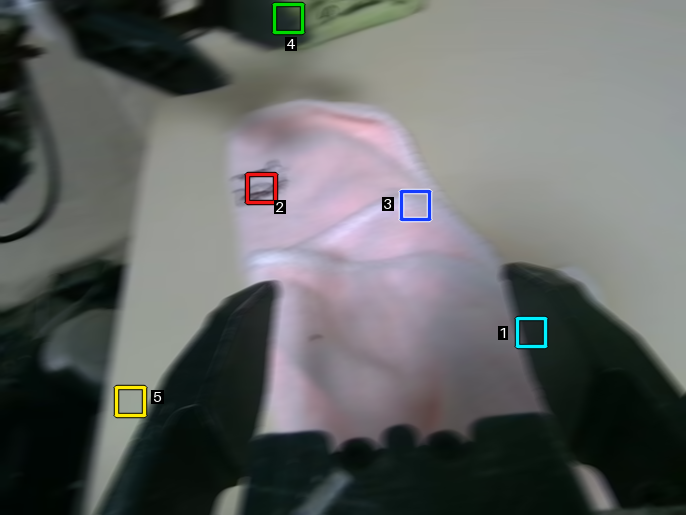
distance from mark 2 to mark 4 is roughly 0.100 m
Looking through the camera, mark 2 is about 0.273 m away.
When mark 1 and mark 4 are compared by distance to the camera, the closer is mark 1.
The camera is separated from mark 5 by 0.200 m.
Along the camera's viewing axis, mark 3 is 0.229 m out.
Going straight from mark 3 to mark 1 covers 0.128 m.
